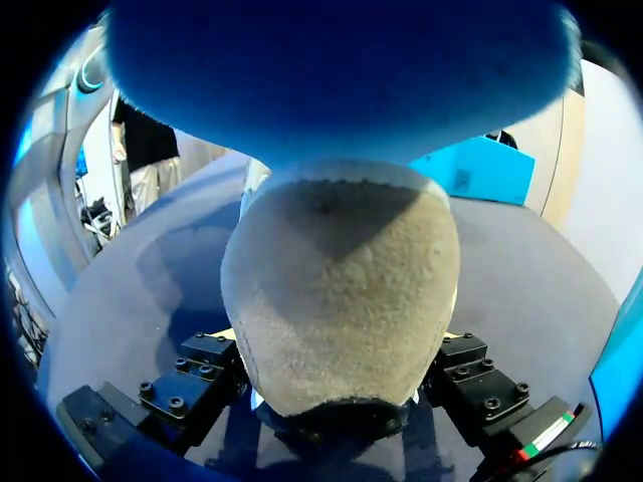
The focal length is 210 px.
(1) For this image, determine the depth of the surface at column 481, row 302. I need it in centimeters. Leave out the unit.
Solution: 15.7
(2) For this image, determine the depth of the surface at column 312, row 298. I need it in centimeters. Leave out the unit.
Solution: 5.2
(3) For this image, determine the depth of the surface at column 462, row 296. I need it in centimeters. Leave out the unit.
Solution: 16.5
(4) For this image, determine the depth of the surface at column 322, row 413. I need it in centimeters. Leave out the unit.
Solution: 5.2
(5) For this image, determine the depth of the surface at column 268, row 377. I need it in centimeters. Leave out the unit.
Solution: 5.7
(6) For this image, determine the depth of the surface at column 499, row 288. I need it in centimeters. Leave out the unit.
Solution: 16.9
